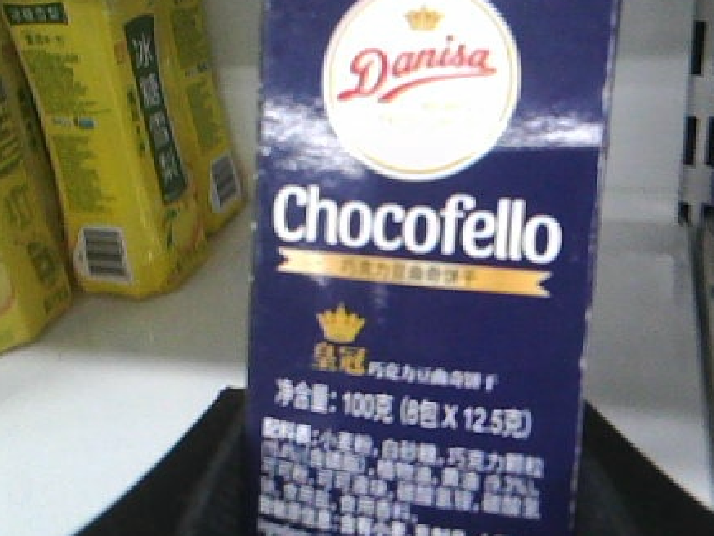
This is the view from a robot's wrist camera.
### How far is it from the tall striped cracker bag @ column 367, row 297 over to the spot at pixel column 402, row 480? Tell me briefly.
I can't tell, because I don't see any tall striped cracker bag.

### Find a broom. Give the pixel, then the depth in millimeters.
This photo doesn't show any broom.

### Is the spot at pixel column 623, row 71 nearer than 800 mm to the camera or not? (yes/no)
yes

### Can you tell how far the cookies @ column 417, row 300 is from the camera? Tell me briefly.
In this image, the depth of the cookies @ column 417, row 300 is roughly 92 mm.

